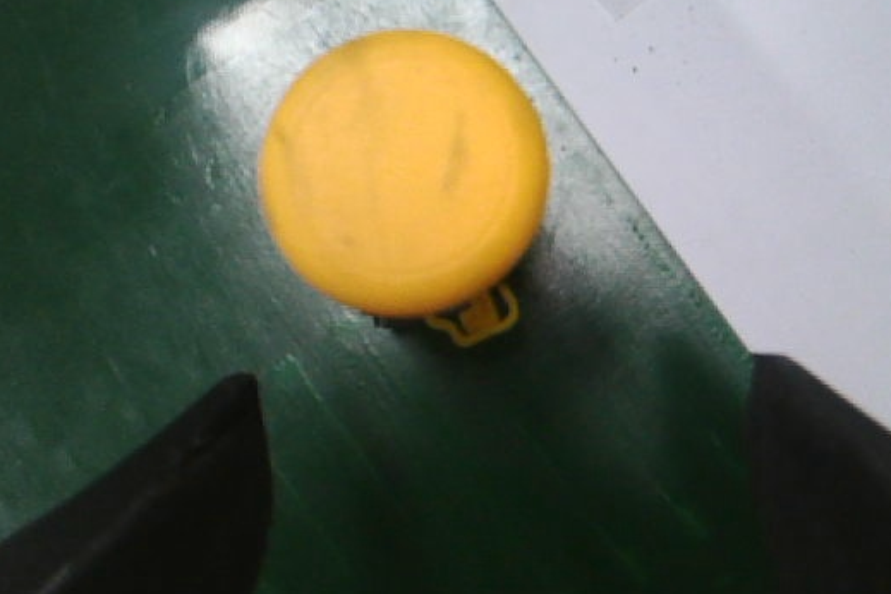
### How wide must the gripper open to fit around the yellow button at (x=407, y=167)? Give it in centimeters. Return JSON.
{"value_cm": 3.8}

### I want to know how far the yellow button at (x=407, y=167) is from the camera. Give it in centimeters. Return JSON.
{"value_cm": 11.0}

